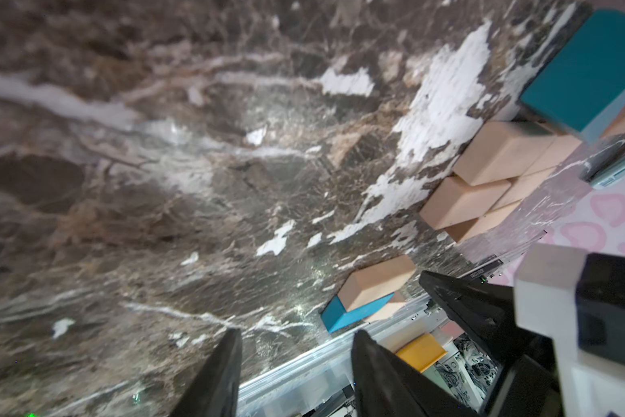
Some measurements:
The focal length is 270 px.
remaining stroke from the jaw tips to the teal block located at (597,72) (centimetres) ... 6.3
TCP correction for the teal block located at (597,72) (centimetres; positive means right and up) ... 12.9, 7.9
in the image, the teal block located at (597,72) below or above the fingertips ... above
